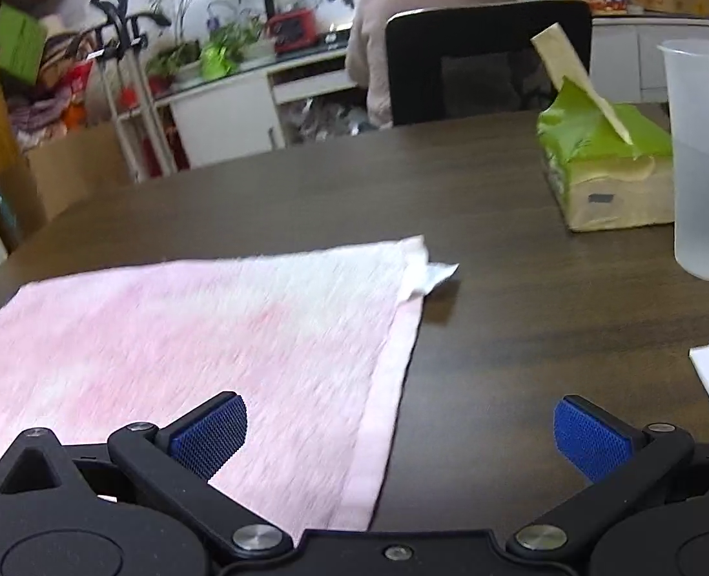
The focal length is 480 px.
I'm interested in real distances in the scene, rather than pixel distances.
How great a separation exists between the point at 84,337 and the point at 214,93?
4.945ft

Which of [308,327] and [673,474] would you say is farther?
[308,327]

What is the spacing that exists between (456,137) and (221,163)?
36.4 cm

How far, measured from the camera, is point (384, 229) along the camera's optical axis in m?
0.39

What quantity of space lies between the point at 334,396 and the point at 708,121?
24.2 cm

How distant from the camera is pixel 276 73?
1.64m

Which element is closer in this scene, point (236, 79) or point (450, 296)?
point (450, 296)

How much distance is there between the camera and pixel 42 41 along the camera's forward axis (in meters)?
1.80

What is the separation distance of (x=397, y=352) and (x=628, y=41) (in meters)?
1.63

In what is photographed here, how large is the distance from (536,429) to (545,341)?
0.06 meters

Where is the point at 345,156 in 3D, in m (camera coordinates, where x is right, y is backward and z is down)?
(-0.012, -0.587, -0.163)

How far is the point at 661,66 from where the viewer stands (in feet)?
4.27

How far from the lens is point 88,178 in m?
1.69

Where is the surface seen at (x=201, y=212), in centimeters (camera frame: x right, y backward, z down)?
(-17.8, -53.8, -8.6)

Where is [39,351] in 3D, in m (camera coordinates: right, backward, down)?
(-0.274, -0.352, 0.055)

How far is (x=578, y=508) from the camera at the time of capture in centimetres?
6.0

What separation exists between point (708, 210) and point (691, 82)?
0.08 meters

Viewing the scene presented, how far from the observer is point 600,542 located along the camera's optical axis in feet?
0.17

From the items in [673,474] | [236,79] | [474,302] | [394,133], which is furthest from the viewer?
[236,79]

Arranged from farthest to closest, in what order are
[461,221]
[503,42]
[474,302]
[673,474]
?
[503,42] > [461,221] > [474,302] > [673,474]

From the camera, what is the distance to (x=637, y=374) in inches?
7.93

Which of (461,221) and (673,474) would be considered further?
(461,221)

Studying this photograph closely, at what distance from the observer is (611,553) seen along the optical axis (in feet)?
0.16
